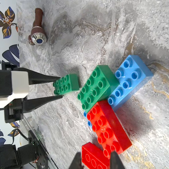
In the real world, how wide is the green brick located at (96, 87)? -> 4 centimetres
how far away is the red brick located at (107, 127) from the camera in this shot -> 16 centimetres
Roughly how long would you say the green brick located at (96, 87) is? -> 6 centimetres
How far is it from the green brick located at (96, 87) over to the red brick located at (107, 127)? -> 5 centimetres
